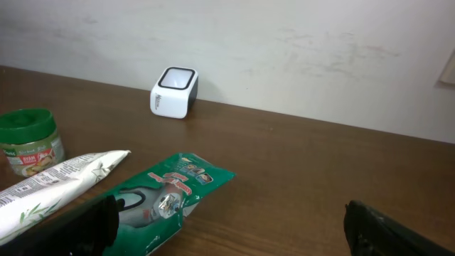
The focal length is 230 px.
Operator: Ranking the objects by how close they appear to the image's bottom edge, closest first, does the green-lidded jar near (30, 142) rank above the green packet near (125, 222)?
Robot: No
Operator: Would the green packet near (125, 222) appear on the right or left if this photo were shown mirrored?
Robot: Right
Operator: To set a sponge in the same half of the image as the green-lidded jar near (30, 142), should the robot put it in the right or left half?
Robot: Left
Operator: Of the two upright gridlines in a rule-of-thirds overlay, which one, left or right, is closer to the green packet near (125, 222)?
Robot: Left
